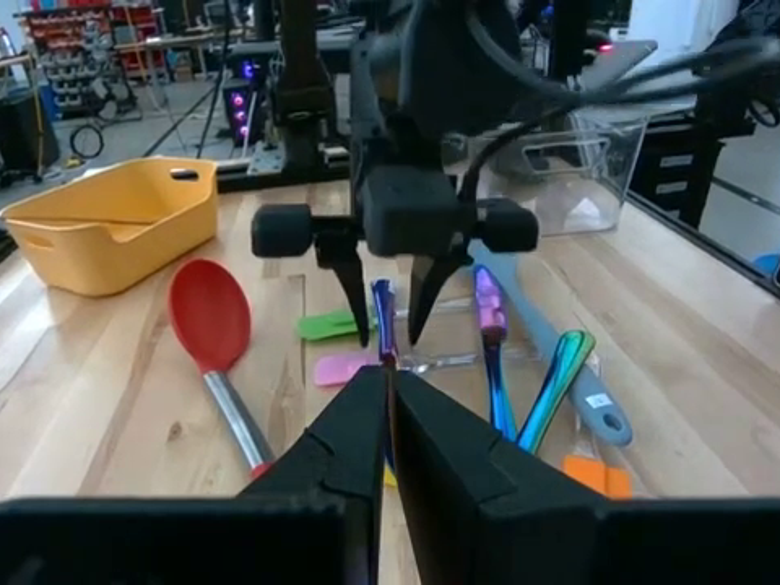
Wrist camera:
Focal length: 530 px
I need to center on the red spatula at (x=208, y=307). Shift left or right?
Left.
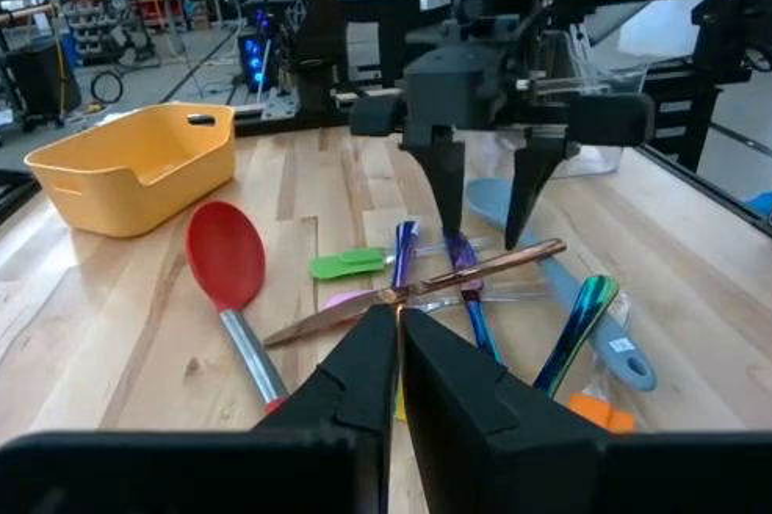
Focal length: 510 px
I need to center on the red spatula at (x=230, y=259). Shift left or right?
Left.
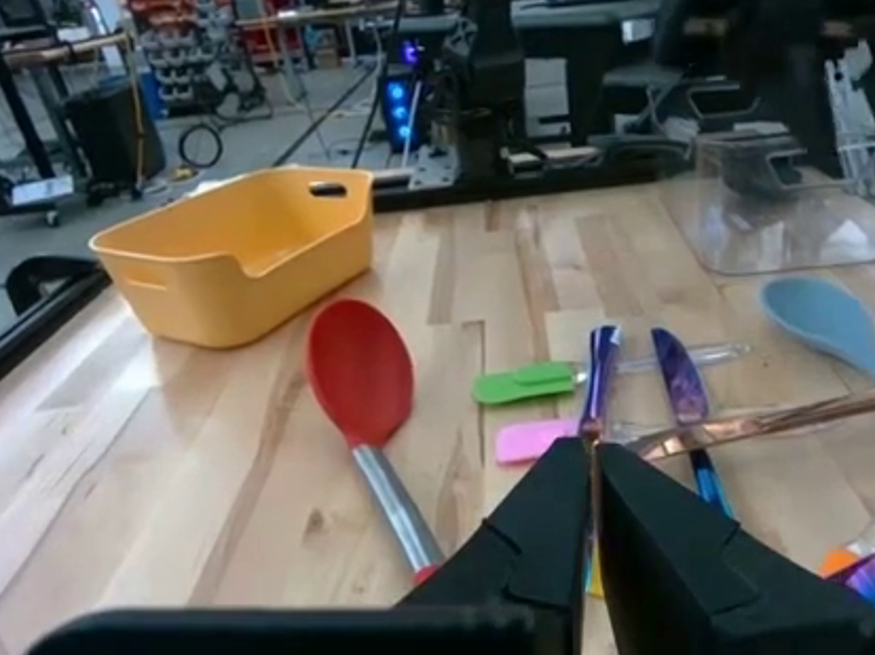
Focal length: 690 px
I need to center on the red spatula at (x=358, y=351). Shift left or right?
Left.
